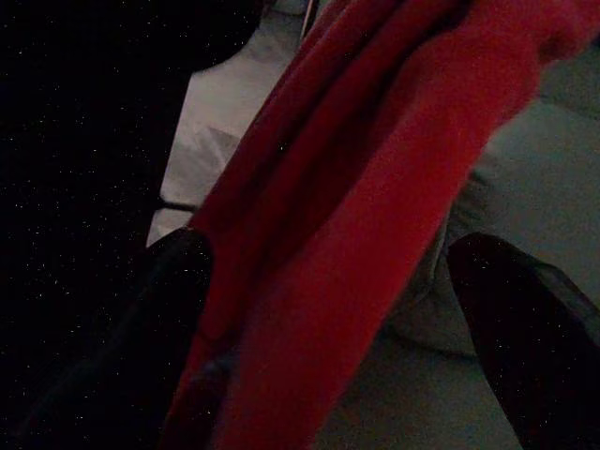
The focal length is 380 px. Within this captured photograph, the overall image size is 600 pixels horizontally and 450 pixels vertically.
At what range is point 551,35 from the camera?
9.4 cm

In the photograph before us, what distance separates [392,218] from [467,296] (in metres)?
0.03

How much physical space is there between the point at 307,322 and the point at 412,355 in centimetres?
31.6

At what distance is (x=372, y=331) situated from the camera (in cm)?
8.1

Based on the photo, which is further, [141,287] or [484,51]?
[484,51]

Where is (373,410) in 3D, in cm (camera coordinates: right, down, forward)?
(6.7, 17.4, 34.6)

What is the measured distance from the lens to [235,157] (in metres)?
0.12

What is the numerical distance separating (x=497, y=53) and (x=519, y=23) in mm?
11

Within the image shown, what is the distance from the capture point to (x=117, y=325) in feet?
0.20

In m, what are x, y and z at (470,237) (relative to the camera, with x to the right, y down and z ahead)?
(0.041, 0.004, 0.091)

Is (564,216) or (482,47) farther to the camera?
(564,216)

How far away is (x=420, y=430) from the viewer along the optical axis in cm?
32.5

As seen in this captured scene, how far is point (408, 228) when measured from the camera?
0.08 metres

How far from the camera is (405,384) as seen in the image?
347mm

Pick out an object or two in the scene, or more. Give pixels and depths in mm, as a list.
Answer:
- red garment [375, 187]: 84 mm

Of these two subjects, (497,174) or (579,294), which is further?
(497,174)

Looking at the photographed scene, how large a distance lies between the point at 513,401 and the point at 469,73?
71 mm

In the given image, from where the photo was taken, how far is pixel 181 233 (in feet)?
0.31
